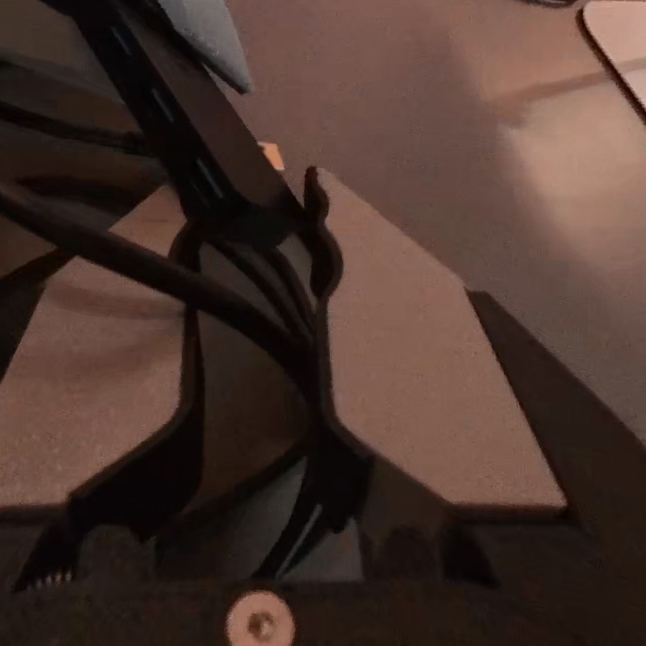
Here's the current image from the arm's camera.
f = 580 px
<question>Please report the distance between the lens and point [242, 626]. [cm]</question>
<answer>about 6 cm</answer>
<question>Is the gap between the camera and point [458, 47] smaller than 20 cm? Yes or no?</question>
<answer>no</answer>
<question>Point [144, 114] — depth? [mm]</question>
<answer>about 114 mm</answer>
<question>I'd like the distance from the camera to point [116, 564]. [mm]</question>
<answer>about 60 mm</answer>
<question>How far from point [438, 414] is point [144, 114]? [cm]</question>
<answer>about 8 cm</answer>
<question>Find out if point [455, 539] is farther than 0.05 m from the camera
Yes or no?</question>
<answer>yes</answer>
